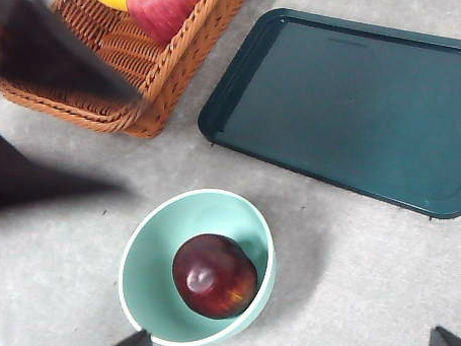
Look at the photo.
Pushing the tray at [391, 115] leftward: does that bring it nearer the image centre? yes
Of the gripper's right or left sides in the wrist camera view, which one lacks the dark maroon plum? right
